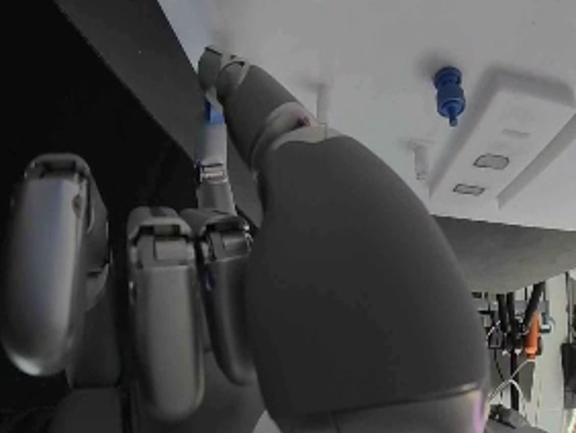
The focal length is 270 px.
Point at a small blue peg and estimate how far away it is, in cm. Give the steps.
Pixel: (448, 90)
Opposite edges: (446, 66), (453, 124)
Apparent size = √((453 - 446)² + (124 - 66)²) = 58 px
Actual size ≈ 2.3 cm
Distance from the camera = focal length · actual size / apparent size = 270 · 2.3 / 58 = 10.7 cm
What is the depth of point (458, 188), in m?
0.178
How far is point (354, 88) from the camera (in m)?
0.139
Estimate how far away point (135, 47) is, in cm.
15.1
